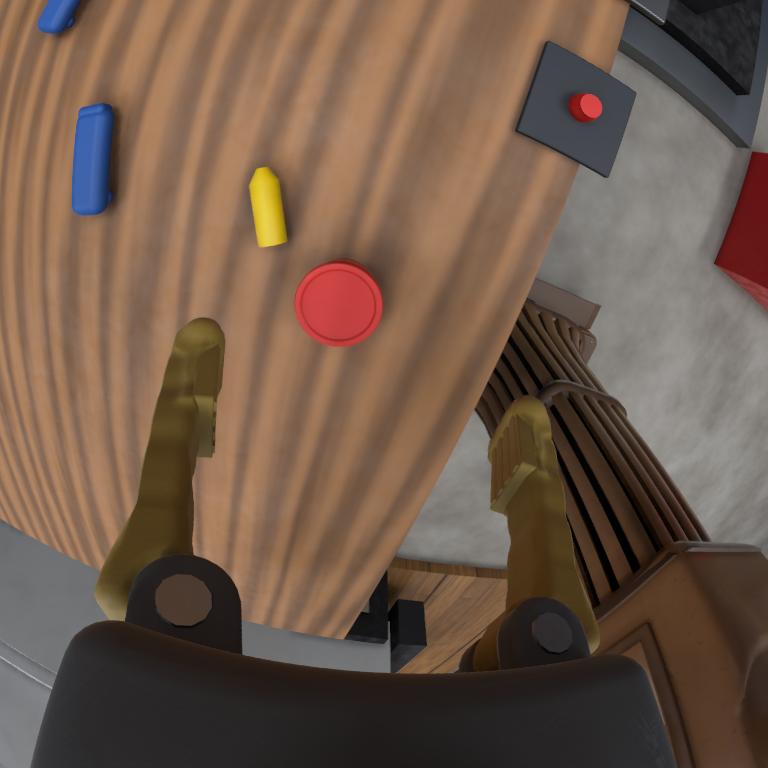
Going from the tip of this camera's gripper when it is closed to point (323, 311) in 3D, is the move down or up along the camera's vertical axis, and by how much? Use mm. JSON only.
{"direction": "up", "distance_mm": 61}

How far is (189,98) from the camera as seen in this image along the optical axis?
25.1cm

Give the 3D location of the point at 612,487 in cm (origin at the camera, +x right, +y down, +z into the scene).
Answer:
(30.7, 13.9, 44.7)

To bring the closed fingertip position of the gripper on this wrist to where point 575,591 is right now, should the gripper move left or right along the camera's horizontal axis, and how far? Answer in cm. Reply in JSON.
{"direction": "right", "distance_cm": 4.8}

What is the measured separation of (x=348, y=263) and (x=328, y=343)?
7.0 cm

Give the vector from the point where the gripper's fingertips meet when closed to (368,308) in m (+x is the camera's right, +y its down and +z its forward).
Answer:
(-0.007, -0.063, 0.174)

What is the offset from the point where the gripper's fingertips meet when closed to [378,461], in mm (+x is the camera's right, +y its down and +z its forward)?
(-1, 90, 319)

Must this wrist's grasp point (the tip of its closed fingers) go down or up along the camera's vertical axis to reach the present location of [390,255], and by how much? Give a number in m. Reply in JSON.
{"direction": "up", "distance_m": 0.117}

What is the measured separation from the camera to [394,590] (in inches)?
77.38

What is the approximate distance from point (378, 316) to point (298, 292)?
0.07 meters

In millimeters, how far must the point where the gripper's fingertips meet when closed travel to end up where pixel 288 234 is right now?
245

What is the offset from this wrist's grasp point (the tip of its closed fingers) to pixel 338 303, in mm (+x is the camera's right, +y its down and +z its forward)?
(-31, -67, 171)

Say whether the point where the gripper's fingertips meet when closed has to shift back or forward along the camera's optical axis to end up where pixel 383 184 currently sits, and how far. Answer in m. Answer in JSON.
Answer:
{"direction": "forward", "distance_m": 0.166}

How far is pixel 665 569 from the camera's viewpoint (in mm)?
287

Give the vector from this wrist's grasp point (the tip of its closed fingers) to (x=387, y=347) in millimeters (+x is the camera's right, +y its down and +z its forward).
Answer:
(9, -38, 245)

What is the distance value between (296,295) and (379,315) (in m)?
0.07

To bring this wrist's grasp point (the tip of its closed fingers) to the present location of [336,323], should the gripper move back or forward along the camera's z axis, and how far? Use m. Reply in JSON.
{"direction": "forward", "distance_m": 0.180}

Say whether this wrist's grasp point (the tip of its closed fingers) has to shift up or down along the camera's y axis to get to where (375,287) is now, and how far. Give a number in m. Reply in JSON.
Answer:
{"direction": "up", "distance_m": 0.078}

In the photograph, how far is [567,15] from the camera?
20.8 centimetres

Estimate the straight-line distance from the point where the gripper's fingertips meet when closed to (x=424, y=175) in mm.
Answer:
246
